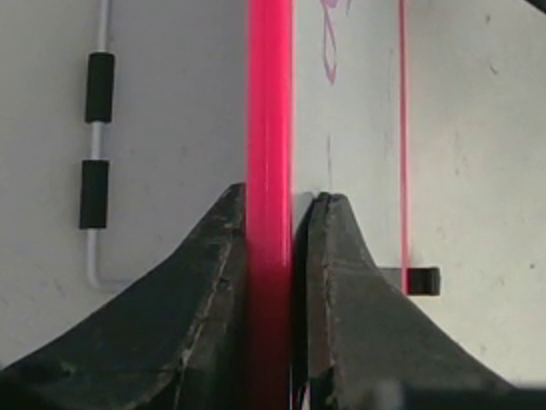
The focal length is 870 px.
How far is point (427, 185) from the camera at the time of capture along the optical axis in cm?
44.5

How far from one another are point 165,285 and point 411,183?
34.8 cm

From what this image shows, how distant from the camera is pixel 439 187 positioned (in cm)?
45.0

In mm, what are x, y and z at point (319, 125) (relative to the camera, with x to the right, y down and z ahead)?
(8, -13, 142)

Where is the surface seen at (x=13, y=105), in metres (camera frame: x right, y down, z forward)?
(-0.095, -0.037, 0.320)

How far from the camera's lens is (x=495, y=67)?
478 millimetres

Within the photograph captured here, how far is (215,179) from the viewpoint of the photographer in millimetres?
370

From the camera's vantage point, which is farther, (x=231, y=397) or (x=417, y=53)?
(x=417, y=53)

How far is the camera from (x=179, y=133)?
359 millimetres

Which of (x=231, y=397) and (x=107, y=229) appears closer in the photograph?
(x=231, y=397)

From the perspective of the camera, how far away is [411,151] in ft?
1.440

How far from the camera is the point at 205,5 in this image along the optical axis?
1.205 feet

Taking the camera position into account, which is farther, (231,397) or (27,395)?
(231,397)

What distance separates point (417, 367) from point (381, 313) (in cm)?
1.5

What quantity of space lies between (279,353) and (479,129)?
1.242 feet

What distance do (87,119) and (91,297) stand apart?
6.8cm

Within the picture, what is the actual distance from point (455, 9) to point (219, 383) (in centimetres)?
41.2

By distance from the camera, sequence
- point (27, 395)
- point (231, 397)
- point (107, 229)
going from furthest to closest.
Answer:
point (107, 229), point (231, 397), point (27, 395)

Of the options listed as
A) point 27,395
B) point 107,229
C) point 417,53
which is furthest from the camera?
point 417,53

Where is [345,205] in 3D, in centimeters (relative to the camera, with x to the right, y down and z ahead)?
(1.1, 0.0, 13.2)

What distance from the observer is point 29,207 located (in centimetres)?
32.3

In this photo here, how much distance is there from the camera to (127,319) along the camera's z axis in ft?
0.302

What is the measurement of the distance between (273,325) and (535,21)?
433 millimetres
